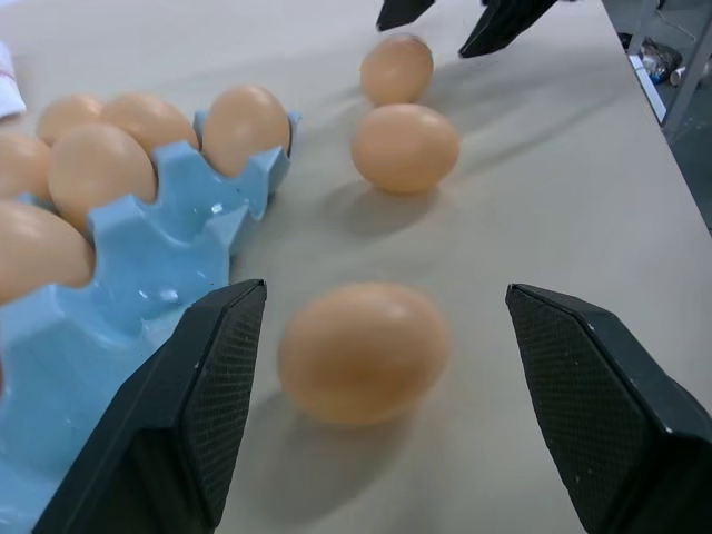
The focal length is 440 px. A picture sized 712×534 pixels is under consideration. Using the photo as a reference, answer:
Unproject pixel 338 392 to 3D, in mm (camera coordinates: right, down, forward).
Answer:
(-5, 34, 119)

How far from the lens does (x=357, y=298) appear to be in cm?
12.2

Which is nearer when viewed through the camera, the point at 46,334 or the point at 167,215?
the point at 46,334

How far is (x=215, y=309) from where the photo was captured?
0.254 ft

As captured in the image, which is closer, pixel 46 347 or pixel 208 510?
pixel 208 510

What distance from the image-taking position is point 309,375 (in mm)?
121

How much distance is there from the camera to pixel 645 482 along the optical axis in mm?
60

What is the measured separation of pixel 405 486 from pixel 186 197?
0.15 metres

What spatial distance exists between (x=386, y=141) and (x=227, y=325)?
5.84 inches

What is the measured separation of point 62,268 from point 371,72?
0.663 ft

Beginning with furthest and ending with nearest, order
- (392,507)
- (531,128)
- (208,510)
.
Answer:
(531,128) > (392,507) > (208,510)

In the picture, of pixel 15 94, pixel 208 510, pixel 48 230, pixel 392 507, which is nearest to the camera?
pixel 208 510

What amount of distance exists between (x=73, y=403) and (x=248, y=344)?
79mm

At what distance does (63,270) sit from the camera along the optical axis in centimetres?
14.9

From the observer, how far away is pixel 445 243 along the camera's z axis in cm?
19.2

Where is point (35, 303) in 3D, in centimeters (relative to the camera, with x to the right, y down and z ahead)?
(-9.8, 1.1, 13.2)

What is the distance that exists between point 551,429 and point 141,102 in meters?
0.24

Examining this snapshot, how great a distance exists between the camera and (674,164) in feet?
0.71

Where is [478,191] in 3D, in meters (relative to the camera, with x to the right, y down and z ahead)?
(0.060, -0.038, 0.215)

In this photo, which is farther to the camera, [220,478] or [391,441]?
[391,441]

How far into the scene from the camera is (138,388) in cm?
6.2

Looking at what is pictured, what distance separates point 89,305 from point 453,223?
0.490ft

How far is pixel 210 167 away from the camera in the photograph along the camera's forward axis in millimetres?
217
